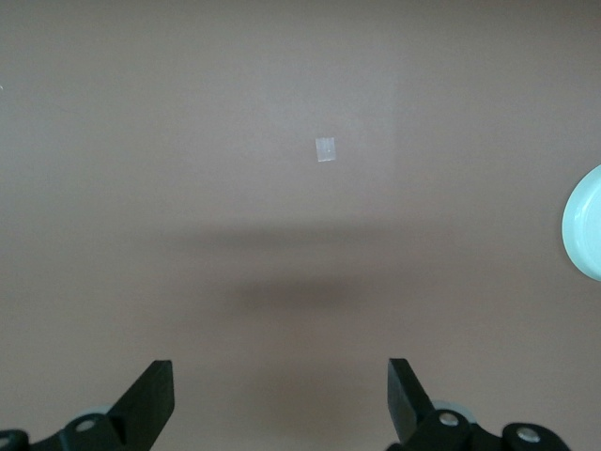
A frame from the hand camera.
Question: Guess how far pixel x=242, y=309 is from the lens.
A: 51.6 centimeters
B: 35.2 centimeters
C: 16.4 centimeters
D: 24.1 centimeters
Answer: A

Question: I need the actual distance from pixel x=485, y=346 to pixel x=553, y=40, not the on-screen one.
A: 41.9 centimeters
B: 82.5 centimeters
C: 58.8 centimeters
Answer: A

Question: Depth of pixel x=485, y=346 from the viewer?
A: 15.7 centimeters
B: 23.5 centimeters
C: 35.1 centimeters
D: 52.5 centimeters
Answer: D

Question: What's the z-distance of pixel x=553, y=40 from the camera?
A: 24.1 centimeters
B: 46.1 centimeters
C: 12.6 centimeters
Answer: B

